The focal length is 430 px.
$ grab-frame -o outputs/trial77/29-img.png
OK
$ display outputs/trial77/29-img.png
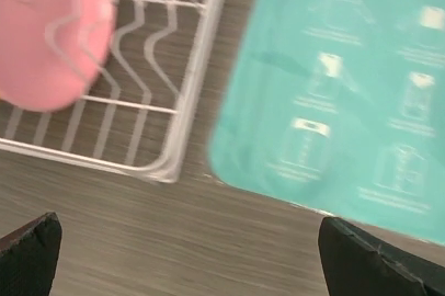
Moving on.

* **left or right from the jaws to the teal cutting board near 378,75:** right
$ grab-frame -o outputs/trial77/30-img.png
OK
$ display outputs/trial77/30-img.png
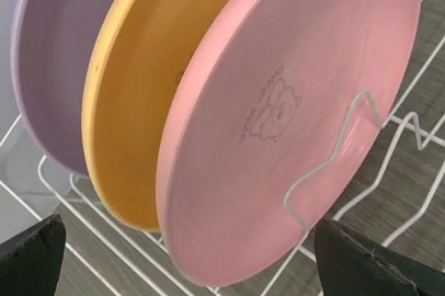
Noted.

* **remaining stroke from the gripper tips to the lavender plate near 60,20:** 11.5 cm
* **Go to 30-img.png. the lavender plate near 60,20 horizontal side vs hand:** left
